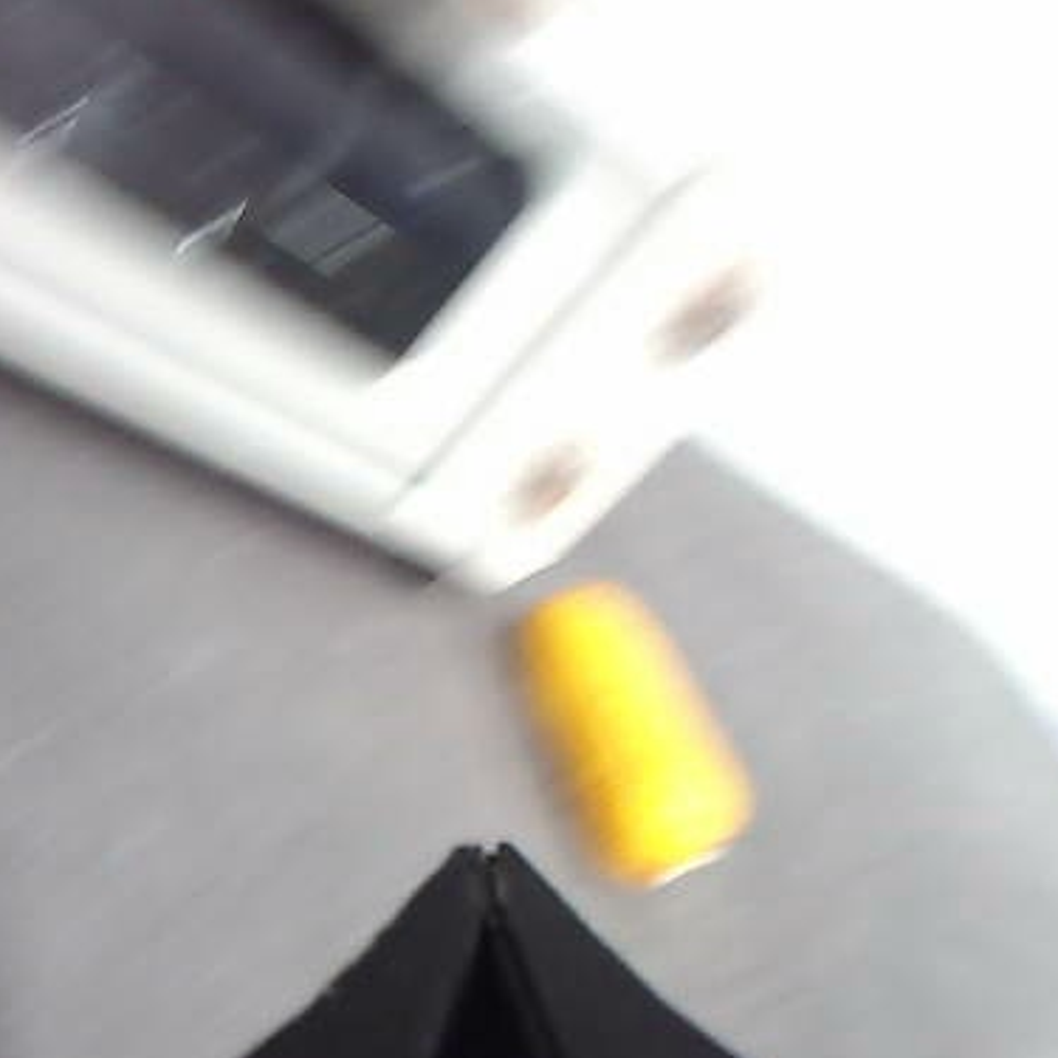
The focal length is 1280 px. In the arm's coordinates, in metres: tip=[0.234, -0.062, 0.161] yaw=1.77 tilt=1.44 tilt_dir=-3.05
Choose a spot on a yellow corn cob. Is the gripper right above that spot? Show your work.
Yellow corn cob: pixel (653, 774)
Where the gripper would land: below the image
Gap right in the image ≈ 0.154 m
Gap up in the image ≈ 0.256 m
Image right, in the arm's axes = (cos(yaw), sin(yaw)) = (cos(1.77), sin(1.77)) = (-0.198, 0.980)
Image up, in the arm's axes = (-sin(yaw), cos(yaw)) = (-0.980, -0.198)
Move = gap right × image right + gap up × image up = 0.154 × (-0.198, 0.980) + 0.256 × (-0.980, -0.198) = (-0.281, 0.100) m
New position = tip + move = (0.234, -0.062) + (-0.281, 0.100) = (-0.047, 0.038) m
Distance to move = √((-0.281)² + 0.100²) = 0.298 m
Lined up (within 0.02 m)? 0.298 ≥ 0.02, so no
